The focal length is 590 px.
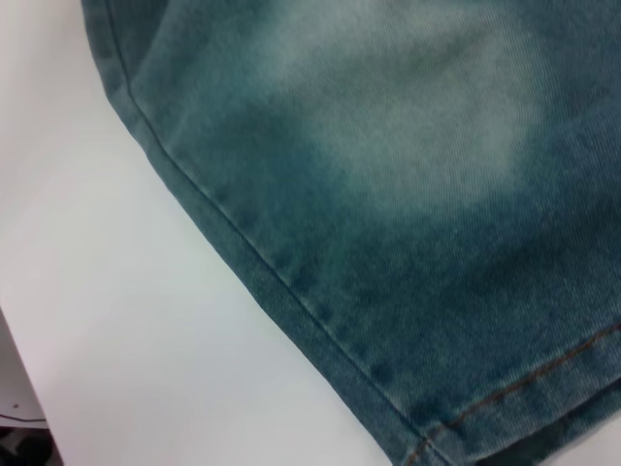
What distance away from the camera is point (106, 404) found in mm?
281

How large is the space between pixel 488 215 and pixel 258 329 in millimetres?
109

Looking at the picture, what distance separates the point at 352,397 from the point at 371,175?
3.71 inches

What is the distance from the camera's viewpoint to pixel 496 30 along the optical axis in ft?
0.825

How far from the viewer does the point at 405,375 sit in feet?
0.733

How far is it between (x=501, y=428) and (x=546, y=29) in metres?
0.158

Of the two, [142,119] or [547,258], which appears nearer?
[547,258]

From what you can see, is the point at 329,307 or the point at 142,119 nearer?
the point at 329,307

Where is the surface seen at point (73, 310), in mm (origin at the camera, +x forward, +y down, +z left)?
(311, 40, 128)

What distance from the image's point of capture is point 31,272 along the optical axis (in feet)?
1.097

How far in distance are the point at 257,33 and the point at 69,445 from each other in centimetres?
22.5

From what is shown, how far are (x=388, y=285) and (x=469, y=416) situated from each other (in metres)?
0.057

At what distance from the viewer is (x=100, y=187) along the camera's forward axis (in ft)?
1.097

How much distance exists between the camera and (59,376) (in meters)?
0.299

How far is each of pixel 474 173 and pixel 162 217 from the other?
6.31 inches

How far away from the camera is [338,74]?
11.02 inches

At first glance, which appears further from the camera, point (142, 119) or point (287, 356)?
point (142, 119)

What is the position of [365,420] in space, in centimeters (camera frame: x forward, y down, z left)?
(22.5, 7.1, -1.8)

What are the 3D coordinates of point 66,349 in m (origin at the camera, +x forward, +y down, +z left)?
(0.303, 0.059, 0.128)

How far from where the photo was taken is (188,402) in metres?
0.262

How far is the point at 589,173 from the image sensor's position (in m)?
0.218
